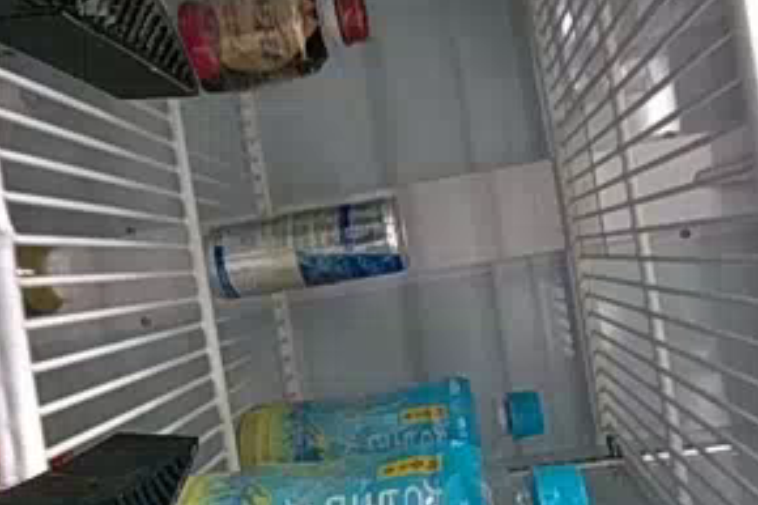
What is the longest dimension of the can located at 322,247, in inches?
5.0in.
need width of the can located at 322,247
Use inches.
1.9in.
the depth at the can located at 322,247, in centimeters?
37.0cm.
